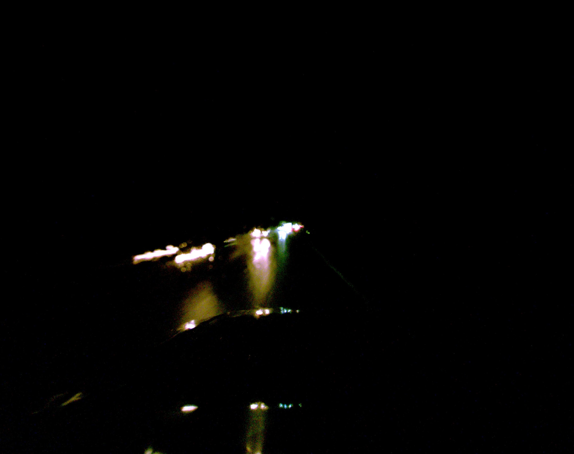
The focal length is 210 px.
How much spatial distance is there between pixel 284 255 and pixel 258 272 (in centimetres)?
424

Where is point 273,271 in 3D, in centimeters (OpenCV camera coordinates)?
(-59, 157, 741)

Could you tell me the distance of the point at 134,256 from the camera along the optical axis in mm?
11438

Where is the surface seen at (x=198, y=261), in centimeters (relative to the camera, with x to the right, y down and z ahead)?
(-343, 130, 796)

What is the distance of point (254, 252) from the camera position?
1255cm

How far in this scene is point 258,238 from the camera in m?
29.5

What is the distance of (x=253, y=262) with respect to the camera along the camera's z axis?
9116 millimetres

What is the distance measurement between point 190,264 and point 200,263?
14.4 inches

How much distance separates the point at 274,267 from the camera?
8.08 meters

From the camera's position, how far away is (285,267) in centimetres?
806

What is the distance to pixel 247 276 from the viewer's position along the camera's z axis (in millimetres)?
6765

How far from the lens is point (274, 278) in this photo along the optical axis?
6.54 meters

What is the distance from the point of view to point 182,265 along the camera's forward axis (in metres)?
7.79

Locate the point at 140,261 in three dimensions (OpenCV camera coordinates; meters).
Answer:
(-6.93, 1.64, 9.87)
